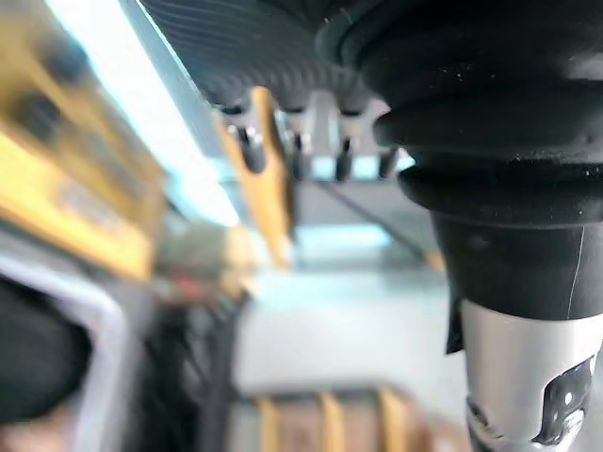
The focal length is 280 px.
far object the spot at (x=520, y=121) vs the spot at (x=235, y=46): the spot at (x=235, y=46)
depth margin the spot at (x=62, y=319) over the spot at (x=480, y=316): 0.28 m
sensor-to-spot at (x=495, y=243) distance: 0.07 m
